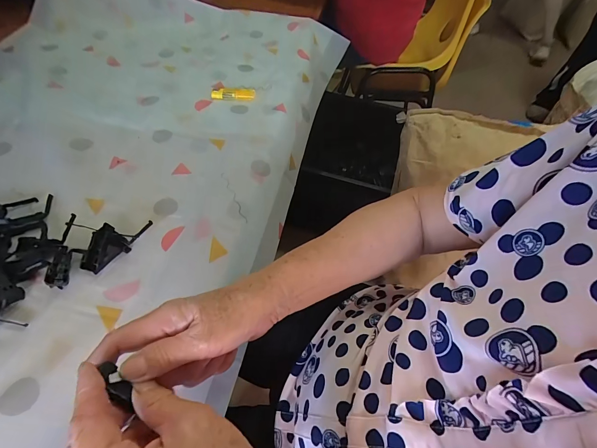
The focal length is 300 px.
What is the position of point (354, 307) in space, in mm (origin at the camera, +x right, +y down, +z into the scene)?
(72, 107, 393)

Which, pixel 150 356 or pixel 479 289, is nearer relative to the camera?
pixel 150 356

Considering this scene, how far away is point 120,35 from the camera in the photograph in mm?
645

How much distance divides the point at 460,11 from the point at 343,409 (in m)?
1.233

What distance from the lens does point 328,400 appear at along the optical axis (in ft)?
0.930

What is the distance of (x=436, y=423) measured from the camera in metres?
0.219

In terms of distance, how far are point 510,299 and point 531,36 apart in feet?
7.225

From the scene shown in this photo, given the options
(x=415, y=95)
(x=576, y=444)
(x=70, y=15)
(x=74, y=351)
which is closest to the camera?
(x=576, y=444)

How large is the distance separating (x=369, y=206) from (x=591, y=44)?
1.588 m

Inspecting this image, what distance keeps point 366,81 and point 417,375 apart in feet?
3.239

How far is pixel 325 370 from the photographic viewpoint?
1.017 feet

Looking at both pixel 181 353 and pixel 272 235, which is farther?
pixel 272 235

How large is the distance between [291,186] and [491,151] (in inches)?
15.74

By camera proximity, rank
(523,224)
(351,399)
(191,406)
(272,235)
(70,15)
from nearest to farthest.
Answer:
(191,406), (523,224), (351,399), (272,235), (70,15)

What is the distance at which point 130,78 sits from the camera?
579 millimetres

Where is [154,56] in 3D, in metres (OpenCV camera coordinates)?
(-0.306, -0.356, 0.646)

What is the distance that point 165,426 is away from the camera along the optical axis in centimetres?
18.6

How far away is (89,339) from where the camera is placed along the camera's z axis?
31.5 centimetres

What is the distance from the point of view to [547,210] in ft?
0.687

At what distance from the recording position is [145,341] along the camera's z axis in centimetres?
22.2

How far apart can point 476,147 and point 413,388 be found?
52.4 cm

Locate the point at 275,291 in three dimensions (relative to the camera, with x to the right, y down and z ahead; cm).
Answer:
(-1.9, 5.5, 25.2)
